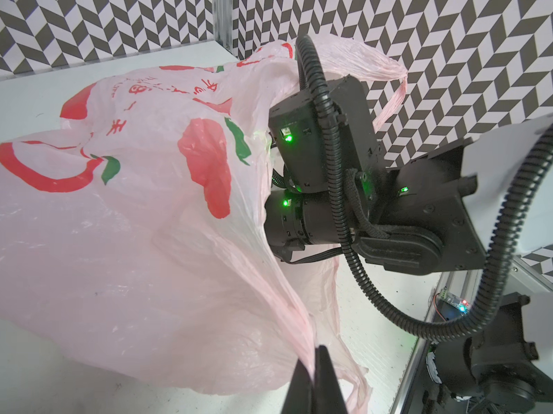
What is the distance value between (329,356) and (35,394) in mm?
287

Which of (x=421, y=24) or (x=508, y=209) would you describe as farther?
(x=421, y=24)

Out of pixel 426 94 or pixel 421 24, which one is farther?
pixel 426 94

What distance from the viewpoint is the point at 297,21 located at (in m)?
0.526

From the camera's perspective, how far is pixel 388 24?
1.368ft

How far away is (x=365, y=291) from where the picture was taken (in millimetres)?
154

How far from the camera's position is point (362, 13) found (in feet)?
1.432

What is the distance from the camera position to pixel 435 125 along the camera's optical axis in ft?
1.413

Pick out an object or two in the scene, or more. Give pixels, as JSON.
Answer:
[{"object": "bag", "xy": [112, 251]}]

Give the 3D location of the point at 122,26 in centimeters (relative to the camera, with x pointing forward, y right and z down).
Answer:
(51.4, -28.4, -31.6)

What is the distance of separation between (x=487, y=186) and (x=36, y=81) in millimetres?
596

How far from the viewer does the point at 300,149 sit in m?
0.163

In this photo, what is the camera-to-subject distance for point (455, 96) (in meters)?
0.393

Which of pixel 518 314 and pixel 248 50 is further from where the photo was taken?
pixel 248 50

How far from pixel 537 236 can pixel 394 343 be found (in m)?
0.259

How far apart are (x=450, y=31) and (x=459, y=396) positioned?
511mm

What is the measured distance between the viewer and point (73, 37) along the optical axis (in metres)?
0.477

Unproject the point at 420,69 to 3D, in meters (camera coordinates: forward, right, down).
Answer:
(0.414, 0.267, -0.237)
